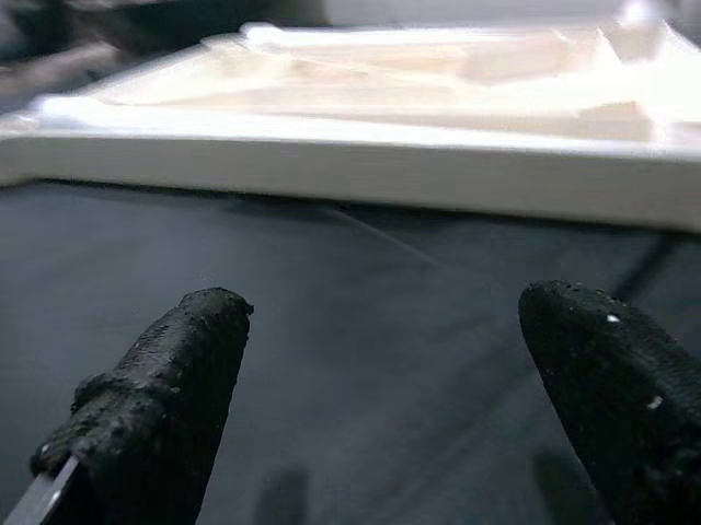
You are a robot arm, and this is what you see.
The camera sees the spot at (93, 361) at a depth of 16.6 cm.
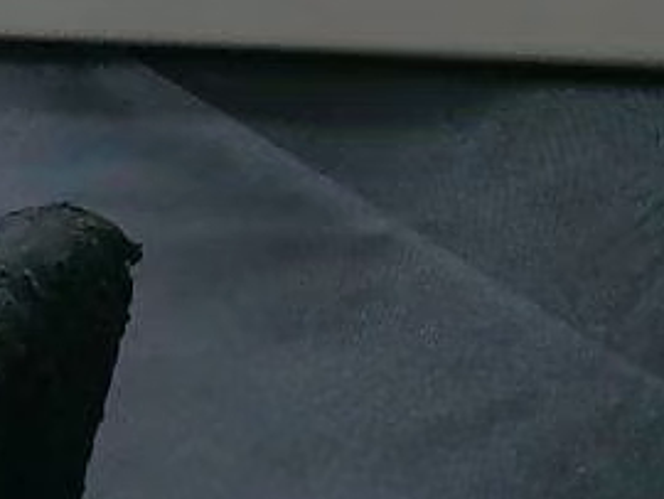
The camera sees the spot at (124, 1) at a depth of 18.9 cm.
